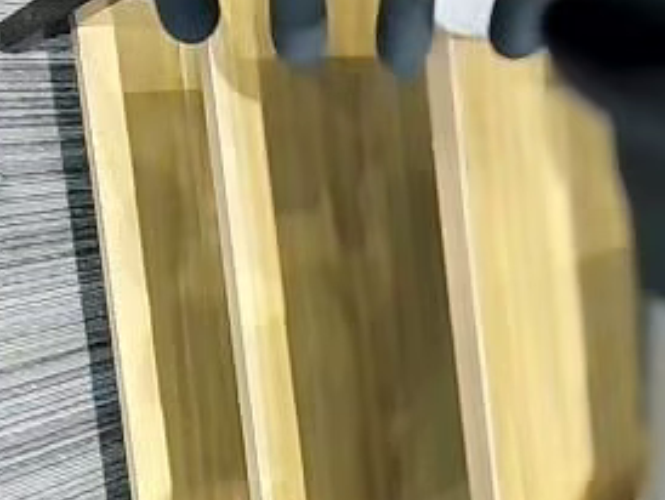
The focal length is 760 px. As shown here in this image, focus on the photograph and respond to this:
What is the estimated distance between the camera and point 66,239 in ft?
2.333

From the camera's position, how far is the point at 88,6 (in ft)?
1.760

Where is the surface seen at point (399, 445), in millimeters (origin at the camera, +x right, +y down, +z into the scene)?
(49, 138, 554)

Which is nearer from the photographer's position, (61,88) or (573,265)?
(573,265)

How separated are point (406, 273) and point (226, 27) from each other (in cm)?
21.3

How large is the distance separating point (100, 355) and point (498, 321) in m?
0.491

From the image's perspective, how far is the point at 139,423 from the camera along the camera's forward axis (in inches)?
25.53

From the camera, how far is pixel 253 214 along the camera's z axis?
47.5 cm

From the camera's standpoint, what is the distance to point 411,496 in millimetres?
562

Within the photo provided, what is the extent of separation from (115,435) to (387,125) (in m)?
0.408

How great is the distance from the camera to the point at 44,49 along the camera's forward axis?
2.262 feet

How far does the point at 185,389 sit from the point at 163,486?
78 millimetres

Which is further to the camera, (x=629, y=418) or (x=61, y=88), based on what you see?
(x=61, y=88)

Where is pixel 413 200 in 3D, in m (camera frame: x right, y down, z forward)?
(0.061, -0.036, 0.553)

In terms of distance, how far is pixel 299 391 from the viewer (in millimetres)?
501

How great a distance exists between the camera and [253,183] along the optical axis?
1.557 feet

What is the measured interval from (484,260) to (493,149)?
0.171 feet

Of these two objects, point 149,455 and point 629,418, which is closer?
point 629,418

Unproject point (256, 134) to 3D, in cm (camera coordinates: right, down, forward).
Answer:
(-4.6, -7.2, 47.4)

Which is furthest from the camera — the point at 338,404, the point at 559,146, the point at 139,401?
the point at 139,401

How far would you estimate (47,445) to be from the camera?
2.327 feet

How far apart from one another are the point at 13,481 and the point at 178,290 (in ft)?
0.714

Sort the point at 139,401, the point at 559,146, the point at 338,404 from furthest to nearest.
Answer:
1. the point at 139,401
2. the point at 338,404
3. the point at 559,146
